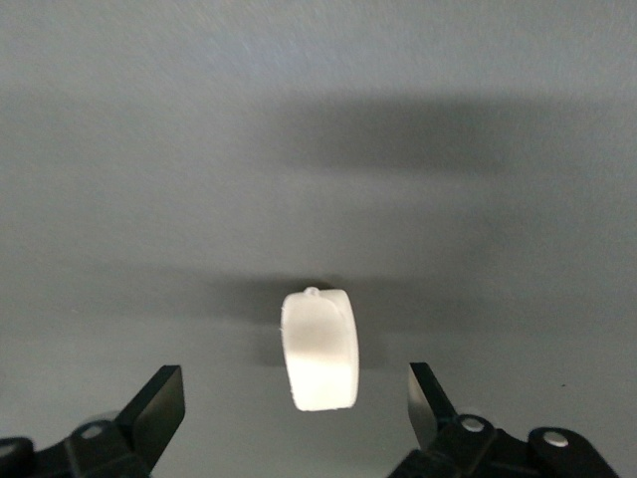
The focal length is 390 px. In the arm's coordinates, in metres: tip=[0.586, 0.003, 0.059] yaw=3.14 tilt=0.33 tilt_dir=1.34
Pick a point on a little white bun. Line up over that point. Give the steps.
Little white bun: pixel (319, 351)
Where the gripper would land: (306, 338)
Error right in the image ≈ 0.006 m
Error up in the image ≈ -0.007 m
Image right, in the arm's axes = (cos(yaw), sin(yaw)) = (cos(3.14), sin(3.14)) = (-1.000, 0.002)
Image up, in the arm's axes = (-sin(yaw), cos(yaw)) = (-0.002, -1.000)
Move = error right × image right + error up × image up = 0.006 × (-1.000, 0.002) + (-0.007) × (-0.002, -1.000) = (-0.006, 0.007) m
Target = tip + move = (0.586, 0.003) + (-0.006, 0.007) = (0.580, 0.010) m
Length of the move = √((-0.006)² + 0.007²) = 0.009 m
Lined up before moving (within 0.02 m)? 0.009 < 0.02, so yes
